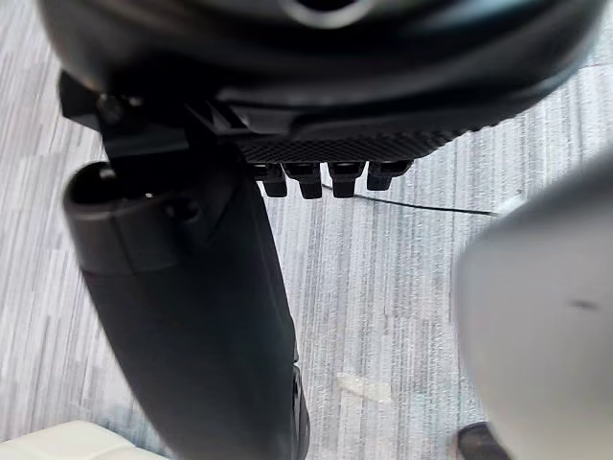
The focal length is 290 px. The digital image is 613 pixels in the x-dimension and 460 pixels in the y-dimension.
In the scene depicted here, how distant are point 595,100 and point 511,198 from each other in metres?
0.220

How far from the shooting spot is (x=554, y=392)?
0.149 m

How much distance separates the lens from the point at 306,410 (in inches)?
4.26

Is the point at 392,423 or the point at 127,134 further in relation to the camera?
the point at 392,423

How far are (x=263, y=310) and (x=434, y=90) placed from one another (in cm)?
5.2

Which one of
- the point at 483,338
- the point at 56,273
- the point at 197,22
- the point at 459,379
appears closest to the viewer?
the point at 197,22

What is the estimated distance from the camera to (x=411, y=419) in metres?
0.527

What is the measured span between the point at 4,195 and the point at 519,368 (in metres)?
1.926

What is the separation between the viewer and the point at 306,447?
9.5cm

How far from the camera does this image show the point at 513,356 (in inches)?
5.09

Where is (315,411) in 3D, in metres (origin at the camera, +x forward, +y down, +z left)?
(0.594, 0.363, -0.005)

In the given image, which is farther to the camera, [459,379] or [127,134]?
[459,379]

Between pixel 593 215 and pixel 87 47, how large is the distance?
161 millimetres

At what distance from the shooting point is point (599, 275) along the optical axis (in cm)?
14.2

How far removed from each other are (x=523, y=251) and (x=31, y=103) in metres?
2.020

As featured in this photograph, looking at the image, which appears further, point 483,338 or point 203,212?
point 483,338

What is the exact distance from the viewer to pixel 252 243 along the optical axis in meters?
0.061

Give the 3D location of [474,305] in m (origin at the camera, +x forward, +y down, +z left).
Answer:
(0.153, 0.037, -0.086)

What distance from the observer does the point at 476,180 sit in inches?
21.57

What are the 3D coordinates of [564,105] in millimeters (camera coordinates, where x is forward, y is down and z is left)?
(510, -230, -450)

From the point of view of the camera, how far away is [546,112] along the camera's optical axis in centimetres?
52.0

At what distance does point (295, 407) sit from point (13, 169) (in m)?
1.879

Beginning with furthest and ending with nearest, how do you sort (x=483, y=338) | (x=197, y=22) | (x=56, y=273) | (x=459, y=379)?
(x=56, y=273) → (x=459, y=379) → (x=483, y=338) → (x=197, y=22)
